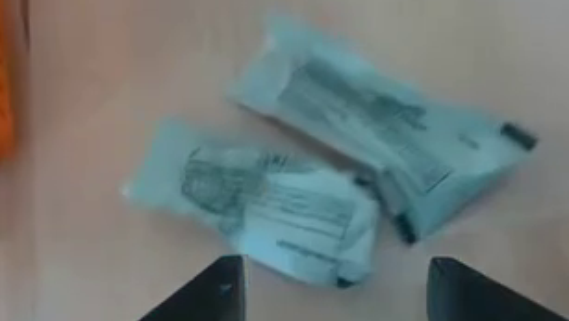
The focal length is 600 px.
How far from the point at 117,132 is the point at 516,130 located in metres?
0.088

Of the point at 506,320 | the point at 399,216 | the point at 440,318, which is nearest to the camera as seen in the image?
the point at 506,320

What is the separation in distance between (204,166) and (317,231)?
2.9 centimetres

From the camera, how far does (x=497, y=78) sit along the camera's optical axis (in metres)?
0.130

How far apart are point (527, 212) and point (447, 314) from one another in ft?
0.122

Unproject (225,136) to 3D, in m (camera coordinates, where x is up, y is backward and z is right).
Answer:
(0.005, -0.136, -0.013)

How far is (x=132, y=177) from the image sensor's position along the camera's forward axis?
0.449 ft

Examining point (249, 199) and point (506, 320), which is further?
point (249, 199)

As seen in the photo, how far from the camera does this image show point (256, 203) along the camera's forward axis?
12.5 centimetres

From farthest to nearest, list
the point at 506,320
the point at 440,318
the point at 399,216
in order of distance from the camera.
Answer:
1. the point at 399,216
2. the point at 440,318
3. the point at 506,320

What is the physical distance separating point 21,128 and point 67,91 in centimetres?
1.4

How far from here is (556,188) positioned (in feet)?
0.397

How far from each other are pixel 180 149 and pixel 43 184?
35 mm

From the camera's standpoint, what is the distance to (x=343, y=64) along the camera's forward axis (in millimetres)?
134

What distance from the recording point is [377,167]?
121mm

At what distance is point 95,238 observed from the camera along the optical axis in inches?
5.30

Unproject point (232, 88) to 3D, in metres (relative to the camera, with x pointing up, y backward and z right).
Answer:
(0.017, -0.140, -0.012)

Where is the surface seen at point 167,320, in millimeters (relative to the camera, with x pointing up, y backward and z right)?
(-21, -79, -15)

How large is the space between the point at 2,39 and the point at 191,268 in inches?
3.01

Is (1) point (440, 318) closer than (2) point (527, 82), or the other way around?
(1) point (440, 318)

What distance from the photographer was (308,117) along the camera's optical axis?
13.1 cm

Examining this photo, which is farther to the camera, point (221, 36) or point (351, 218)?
point (221, 36)

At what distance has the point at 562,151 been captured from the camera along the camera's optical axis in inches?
4.83
